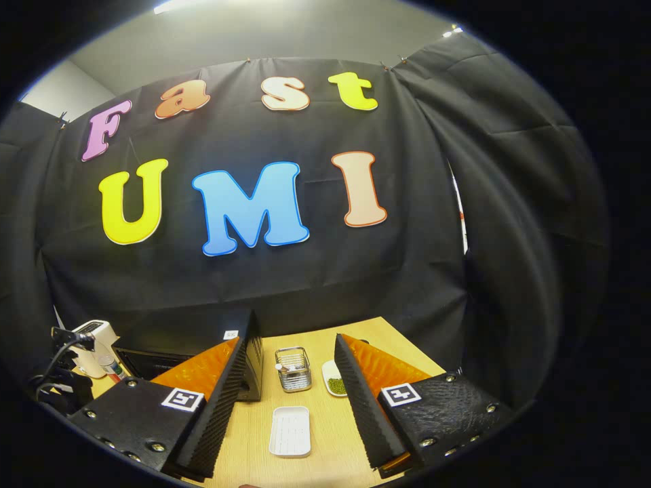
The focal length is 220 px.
[request] How far into the scene is the basket at pixel (293, 369), counting from the camera, in meters? Reply in plain English.
[reply] It's about 0.428 m away.
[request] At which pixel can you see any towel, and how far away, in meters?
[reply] I don't see the towel anywhere in the frame.
